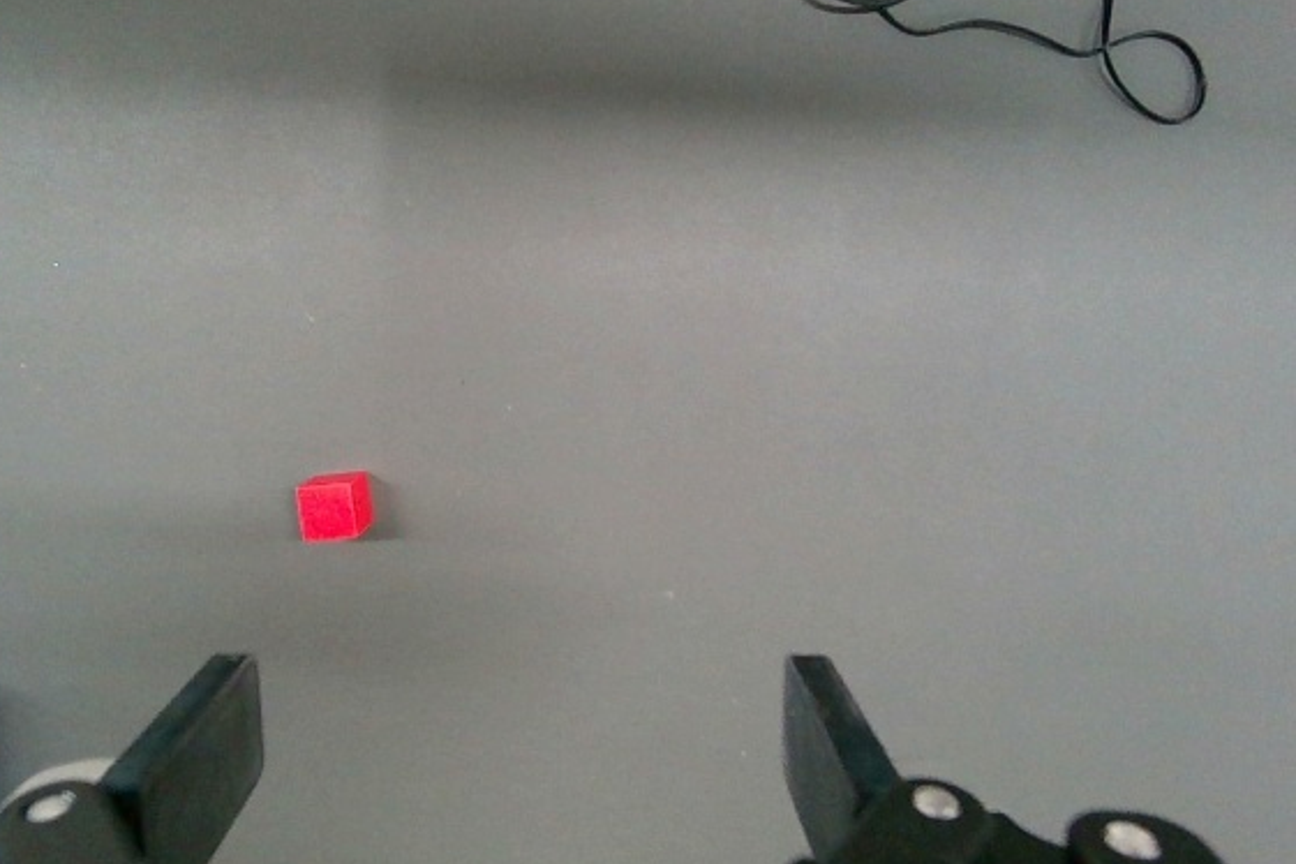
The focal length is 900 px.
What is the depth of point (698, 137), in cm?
57.2
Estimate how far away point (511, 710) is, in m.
0.604
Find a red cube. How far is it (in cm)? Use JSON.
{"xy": [333, 502], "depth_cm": 55.3}
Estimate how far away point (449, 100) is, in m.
0.571
